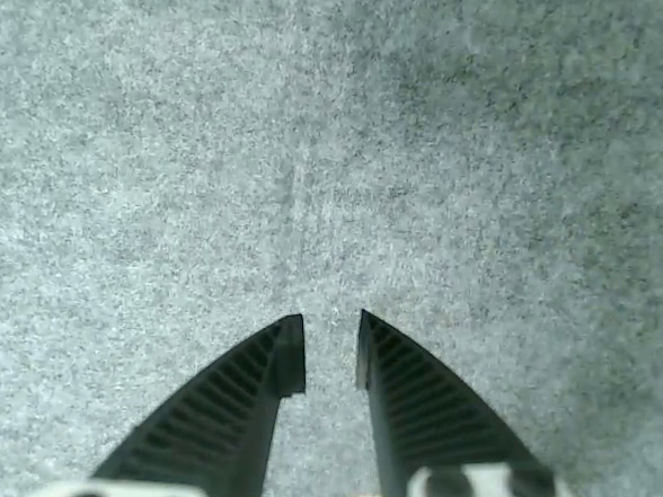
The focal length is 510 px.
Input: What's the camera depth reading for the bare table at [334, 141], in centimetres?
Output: 19.1
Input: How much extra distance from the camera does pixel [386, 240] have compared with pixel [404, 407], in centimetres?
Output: 10.8
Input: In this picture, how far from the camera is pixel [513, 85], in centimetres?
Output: 18.4
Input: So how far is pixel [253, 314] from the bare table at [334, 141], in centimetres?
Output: 8.1
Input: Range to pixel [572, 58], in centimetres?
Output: 18.1
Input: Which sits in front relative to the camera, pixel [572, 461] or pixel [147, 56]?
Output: pixel [147, 56]
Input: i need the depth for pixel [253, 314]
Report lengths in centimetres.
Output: 21.6
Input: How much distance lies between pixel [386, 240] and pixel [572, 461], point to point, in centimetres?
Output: 14.5
